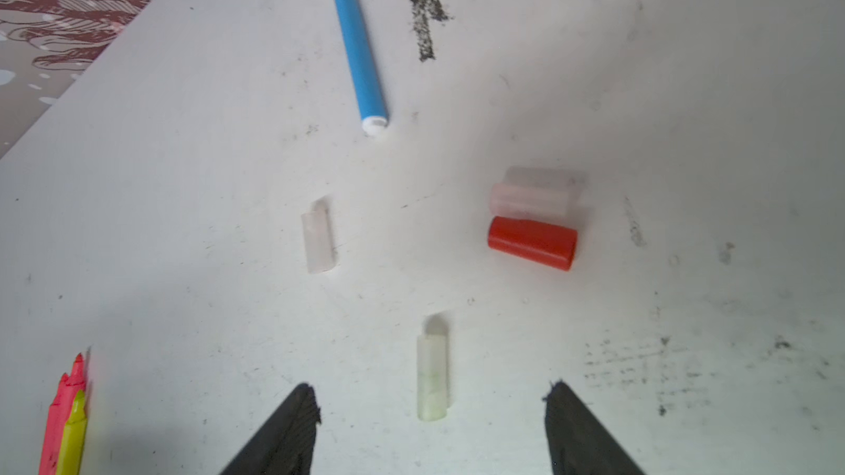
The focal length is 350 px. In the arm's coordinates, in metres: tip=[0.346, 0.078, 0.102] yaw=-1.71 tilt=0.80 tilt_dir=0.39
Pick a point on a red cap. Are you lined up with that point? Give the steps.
Red cap: at (540, 241)
Going straight down, the gripper lands at: (513, 344)
Error right in the picture ≈ 0.018 m
Error up in the picture ≈ 0.045 m
Picture right, in the arm's axes = (cos(yaw), sin(yaw)) = (cos(-1.71), sin(-1.71)) = (-0.139, -0.990)
Picture up, in the arm's axes = (-sin(yaw), cos(yaw)) = (0.990, -0.139)
Move = error right × picture right + error up × picture up = 0.018 × (-0.139, -0.990) + 0.045 × (0.990, -0.139) = (0.042, -0.024) m
Target = tip + move = (0.346, 0.078) + (0.042, -0.024) = (0.388, 0.054) m
Distance to move = √(0.042² + (-0.024)²) = 0.048 m
Lined up (within 0.02 m)? 0.048 ≥ 0.02, so no
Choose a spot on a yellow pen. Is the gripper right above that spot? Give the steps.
Yellow pen: at (72, 447)
Going straight down, the gripper lands at: (513, 344)
Error right in the picture ≈ -0.415 m
Error up in the picture ≈ -0.113 m
Picture right, in the arm's axes = (cos(yaw), sin(yaw)) = (cos(-1.71), sin(-1.71)) = (-0.139, -0.990)
Picture up, in the arm's axes = (-sin(yaw), cos(yaw)) = (0.990, -0.139)
Move = error right × picture right + error up × picture up = -0.415 × (-0.139, -0.990) + (-0.113) × (0.990, -0.139) = (-0.054, 0.427) m
Target = tip + move = (0.346, 0.078) + (-0.054, 0.427) = (0.292, 0.505) m
Distance to move = √((-0.054)² + 0.427²) = 0.430 m
Lined up (within 0.02 m)? 0.430 ≥ 0.02, so no
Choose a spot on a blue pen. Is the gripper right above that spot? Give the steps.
Blue pen: at (348, 8)
Going straight down, the gripper lands at: (513, 344)
Error right in the picture ≈ -0.095 m
Error up in the picture ≈ 0.194 m
Picture right, in the arm's axes = (cos(yaw), sin(yaw)) = (cos(-1.71), sin(-1.71)) = (-0.139, -0.990)
Picture up, in the arm's axes = (-sin(yaw), cos(yaw)) = (0.990, -0.139)
Move = error right × picture right + error up × picture up = -0.095 × (-0.139, -0.990) + 0.194 × (0.990, -0.139) = (0.205, 0.067) m
Target = tip + move = (0.346, 0.078) + (0.205, 0.067) = (0.551, 0.145) m
Distance to move = √(0.205² + 0.067²) = 0.216 m
Lined up (within 0.02 m)? 0.216 ≥ 0.02, so no
